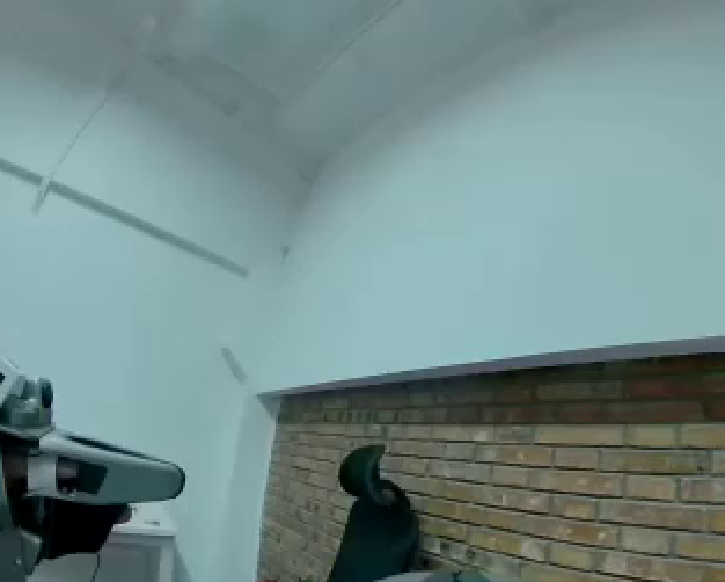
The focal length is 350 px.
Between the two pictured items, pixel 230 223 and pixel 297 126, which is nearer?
pixel 230 223

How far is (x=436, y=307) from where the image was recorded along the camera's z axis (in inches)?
43.32

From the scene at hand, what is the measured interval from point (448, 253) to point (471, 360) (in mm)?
427

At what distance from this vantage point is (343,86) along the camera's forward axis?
2.377 meters

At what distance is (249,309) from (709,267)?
7.351ft

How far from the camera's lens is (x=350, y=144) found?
2.689 metres

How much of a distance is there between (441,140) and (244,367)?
1.607 metres

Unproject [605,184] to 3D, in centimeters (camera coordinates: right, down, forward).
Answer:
(61.4, -32.4, 81.6)

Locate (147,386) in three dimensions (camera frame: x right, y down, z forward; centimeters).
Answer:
(-113.8, 42.1, 175.6)

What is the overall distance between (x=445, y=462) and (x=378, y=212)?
120.2 centimetres

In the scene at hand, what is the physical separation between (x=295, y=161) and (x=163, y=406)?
6.482 ft

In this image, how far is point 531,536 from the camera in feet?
2.089

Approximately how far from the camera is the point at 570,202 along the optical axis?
0.879m

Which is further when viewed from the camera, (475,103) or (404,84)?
(404,84)

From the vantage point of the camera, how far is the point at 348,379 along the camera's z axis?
1313mm

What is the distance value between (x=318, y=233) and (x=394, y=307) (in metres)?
1.143

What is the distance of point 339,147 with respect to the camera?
2.801 meters

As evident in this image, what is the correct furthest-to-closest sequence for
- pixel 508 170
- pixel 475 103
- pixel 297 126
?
1. pixel 297 126
2. pixel 475 103
3. pixel 508 170

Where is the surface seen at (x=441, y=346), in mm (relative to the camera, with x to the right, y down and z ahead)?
(225, 156, 1003)

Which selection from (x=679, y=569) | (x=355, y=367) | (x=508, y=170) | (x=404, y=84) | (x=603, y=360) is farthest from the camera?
(x=404, y=84)

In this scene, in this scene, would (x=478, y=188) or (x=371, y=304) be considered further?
(x=371, y=304)

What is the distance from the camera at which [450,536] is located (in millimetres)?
813

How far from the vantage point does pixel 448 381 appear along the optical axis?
1.104m
